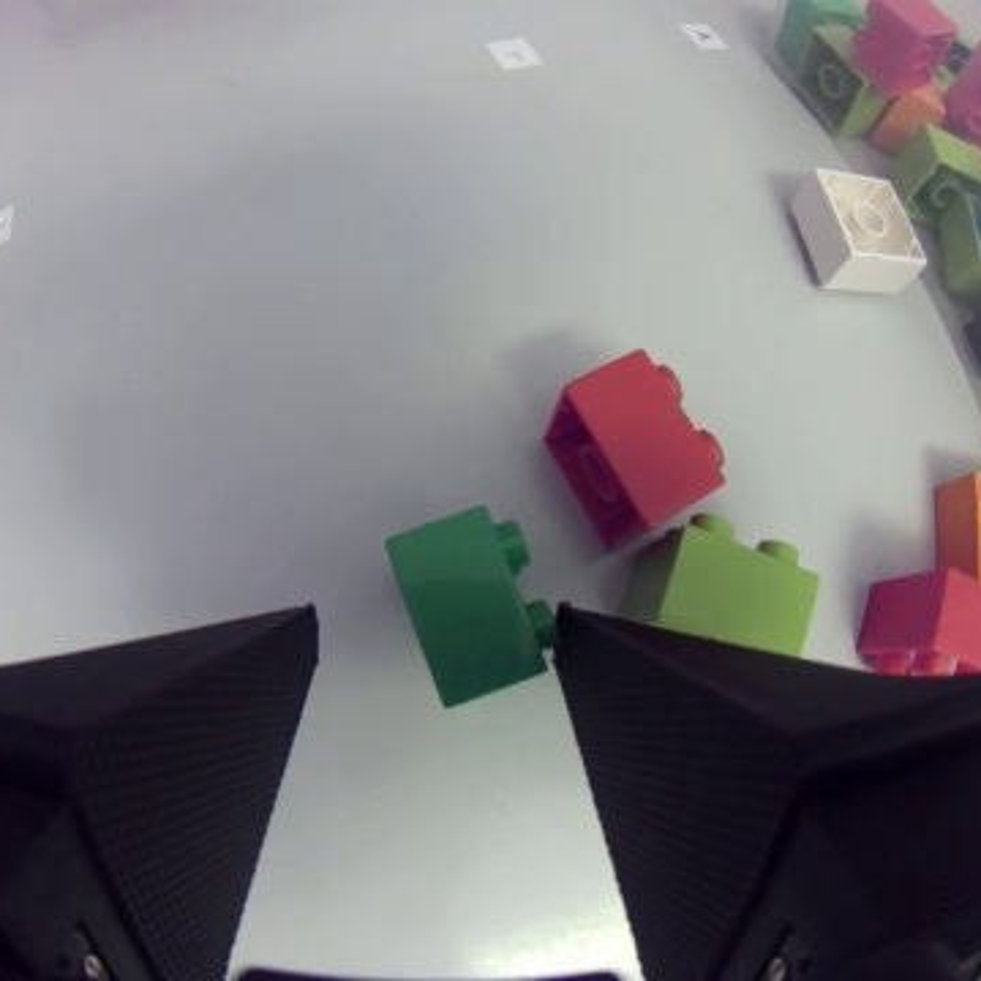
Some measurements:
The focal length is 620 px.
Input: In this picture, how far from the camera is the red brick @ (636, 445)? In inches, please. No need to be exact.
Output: 4 inches
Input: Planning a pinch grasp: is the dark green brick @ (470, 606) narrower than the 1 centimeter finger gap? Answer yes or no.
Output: no
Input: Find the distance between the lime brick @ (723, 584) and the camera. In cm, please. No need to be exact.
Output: 10 centimeters
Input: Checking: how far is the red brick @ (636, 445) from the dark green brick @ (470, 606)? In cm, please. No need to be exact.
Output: 4 centimeters
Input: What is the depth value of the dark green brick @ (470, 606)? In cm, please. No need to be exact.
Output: 12 centimeters
